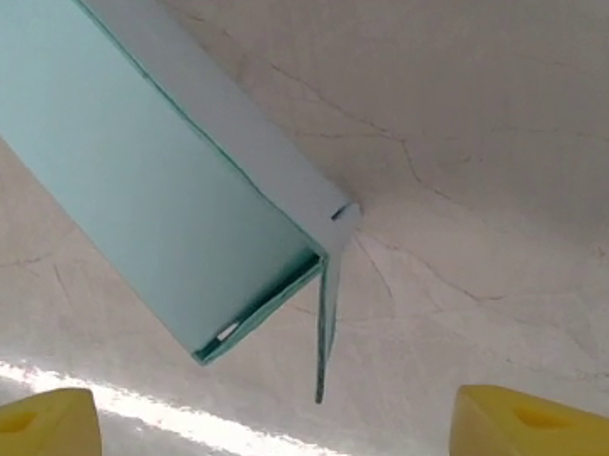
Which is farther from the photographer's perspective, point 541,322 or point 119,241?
point 541,322

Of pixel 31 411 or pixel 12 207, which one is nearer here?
pixel 31 411

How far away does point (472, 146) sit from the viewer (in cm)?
24.0

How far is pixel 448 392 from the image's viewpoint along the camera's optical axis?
0.800 feet

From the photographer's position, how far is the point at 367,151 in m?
0.243

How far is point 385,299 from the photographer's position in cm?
24.4

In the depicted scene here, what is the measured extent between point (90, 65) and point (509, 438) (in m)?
0.108

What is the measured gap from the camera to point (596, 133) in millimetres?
237

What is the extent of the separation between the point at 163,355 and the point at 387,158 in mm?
110

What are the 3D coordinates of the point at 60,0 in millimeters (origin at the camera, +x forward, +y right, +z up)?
(136, -52, 49)

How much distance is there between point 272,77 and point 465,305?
10.8 cm

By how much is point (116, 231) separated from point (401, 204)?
12.3 cm

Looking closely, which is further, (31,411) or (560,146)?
(560,146)

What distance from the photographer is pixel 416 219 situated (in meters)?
0.242

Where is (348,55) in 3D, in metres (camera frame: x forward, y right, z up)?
(0.242, 0.016, 0.064)

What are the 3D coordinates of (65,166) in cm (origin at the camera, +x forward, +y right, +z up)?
(14.6, -5.4, 1.4)

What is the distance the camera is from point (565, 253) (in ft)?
0.785

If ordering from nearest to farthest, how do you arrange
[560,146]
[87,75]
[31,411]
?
[31,411] < [87,75] < [560,146]

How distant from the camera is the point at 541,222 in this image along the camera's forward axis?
239 millimetres

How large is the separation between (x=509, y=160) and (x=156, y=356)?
0.147 meters

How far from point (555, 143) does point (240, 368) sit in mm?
139

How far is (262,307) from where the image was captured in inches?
5.67

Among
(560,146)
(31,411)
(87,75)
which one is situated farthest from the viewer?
(560,146)
